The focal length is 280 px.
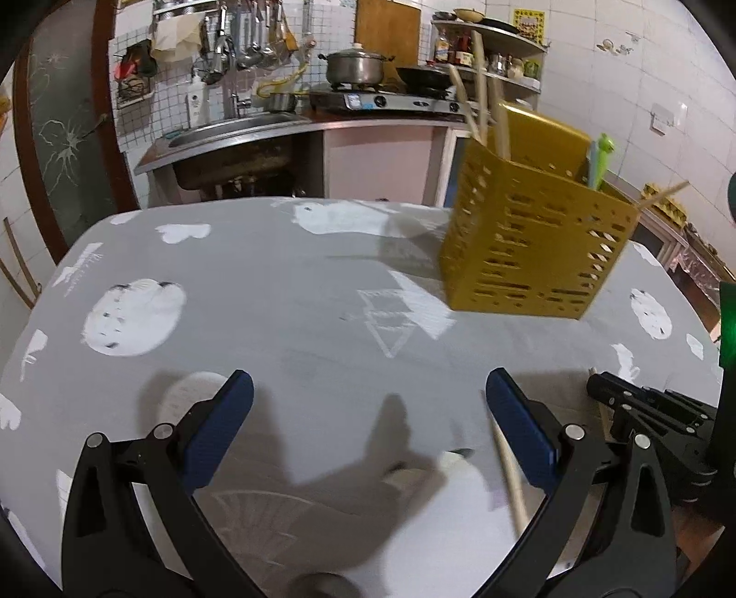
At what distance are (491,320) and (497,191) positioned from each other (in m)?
0.110

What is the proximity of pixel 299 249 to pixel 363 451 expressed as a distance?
0.617ft

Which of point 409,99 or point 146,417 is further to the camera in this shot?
point 409,99

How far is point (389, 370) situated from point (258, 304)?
112 millimetres

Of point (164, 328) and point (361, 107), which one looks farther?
point (361, 107)

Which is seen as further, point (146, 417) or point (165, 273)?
point (165, 273)

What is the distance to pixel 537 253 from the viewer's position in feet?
0.604

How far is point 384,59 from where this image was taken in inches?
34.37

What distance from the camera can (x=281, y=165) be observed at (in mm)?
897

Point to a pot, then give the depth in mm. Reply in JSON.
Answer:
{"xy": [354, 66], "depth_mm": 855}

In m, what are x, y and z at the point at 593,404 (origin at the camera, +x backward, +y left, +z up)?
(-0.159, -0.178, -0.088)

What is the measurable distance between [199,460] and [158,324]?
0.576ft

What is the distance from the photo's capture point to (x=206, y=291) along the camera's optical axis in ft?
0.708

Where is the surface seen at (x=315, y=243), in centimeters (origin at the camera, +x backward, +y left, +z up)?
(-27.0, 5.1, 4.8)

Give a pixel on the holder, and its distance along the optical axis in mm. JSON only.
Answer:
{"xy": [528, 248], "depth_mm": 182}

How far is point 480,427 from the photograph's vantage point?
0.504 feet

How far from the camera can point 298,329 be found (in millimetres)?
198

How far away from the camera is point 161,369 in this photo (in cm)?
15.8

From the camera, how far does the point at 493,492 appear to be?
0.121 metres

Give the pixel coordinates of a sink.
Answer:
(229, 129)
